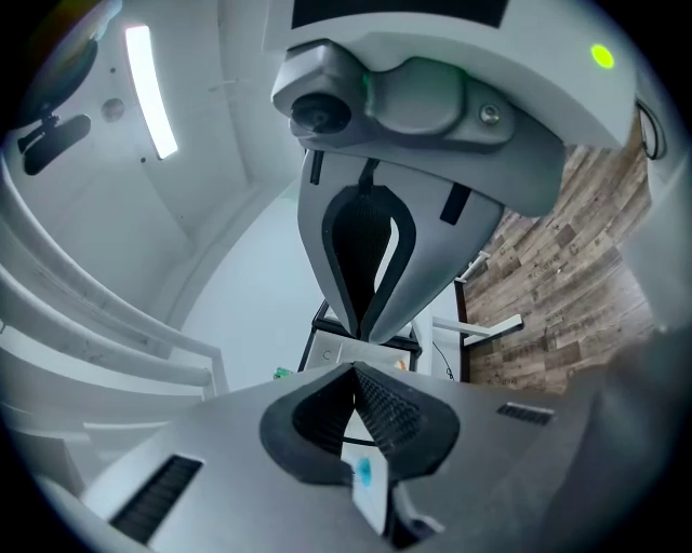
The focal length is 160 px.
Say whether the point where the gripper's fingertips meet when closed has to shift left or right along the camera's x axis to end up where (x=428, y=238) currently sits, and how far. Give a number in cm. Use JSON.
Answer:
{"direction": "right", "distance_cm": 2.7}

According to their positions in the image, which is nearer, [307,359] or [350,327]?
[350,327]

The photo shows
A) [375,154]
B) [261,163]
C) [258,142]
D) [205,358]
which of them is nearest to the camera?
[375,154]

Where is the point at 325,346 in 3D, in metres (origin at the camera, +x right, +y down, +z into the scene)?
(-0.115, 0.363, 0.823)

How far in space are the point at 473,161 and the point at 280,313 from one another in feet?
4.532

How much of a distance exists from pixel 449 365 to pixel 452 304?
0.584 meters

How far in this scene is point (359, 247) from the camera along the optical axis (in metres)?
0.112

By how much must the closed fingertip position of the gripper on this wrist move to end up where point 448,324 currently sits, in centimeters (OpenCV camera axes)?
(65.1, 25.3, 84.3)

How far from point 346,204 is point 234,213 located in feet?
9.408

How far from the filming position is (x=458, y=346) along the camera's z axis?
1.178 metres

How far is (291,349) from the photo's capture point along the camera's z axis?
3.629 ft

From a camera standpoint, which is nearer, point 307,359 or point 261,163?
point 307,359

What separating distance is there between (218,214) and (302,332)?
2.420m

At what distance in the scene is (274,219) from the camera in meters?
1.891

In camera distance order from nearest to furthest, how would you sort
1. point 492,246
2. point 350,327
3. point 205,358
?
1. point 350,327
2. point 205,358
3. point 492,246

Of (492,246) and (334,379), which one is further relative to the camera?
(492,246)

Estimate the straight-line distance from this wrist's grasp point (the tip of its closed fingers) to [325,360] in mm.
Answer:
779

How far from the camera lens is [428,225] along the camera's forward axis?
64 mm

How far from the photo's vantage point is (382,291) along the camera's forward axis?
0.303 feet

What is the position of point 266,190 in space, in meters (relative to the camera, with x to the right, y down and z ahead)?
(-1.412, -1.526, 2.472)

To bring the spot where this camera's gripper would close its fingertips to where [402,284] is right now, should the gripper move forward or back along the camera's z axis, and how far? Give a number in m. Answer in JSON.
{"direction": "back", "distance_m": 0.028}

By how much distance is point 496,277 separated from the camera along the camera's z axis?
1063 mm

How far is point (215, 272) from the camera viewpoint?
1427mm

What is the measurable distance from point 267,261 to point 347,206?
64.54 inches

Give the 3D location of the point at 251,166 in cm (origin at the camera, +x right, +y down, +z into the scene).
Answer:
(-175.7, -203.6, 238.5)

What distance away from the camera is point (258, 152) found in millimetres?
2177

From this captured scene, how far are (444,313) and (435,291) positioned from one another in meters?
1.559
